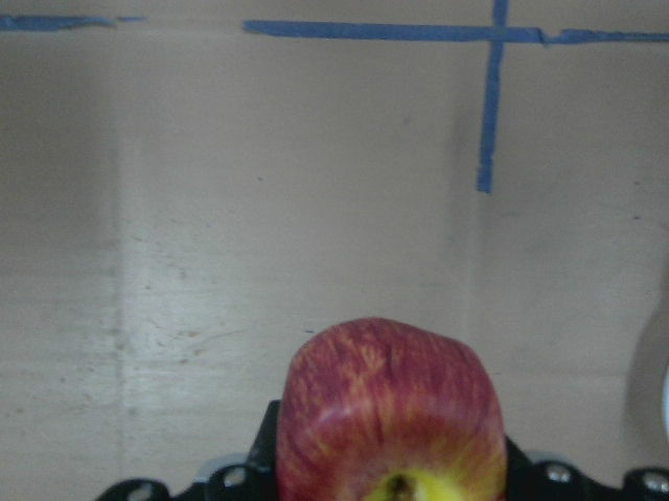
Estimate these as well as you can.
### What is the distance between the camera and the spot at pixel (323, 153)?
Around 32.4 cm.

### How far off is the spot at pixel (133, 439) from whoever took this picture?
Around 35.0 cm.

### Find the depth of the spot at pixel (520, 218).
Around 33.2 cm.

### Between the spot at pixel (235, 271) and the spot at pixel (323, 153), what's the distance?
Around 10.1 cm.

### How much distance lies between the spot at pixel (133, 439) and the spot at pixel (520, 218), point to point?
Around 31.8 cm.

